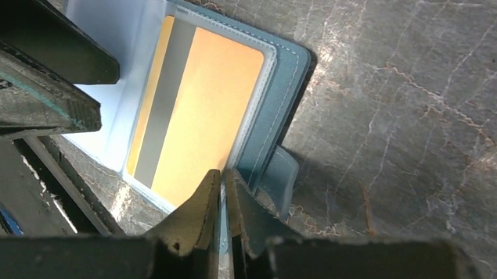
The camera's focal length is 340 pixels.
In which lateral direction, left or right, does the wallet sit relative to the gripper?

Left.

Check: the card holder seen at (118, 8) lies to the left of the end effector? (Y/N)

Y.

How much does the wrist need to advance for the fingertips to be even with the card holder, in inches?

3.2 inches.

Along the tool's pointing axis, how far past the tip is the wallet, in inches?

1.1 inches.

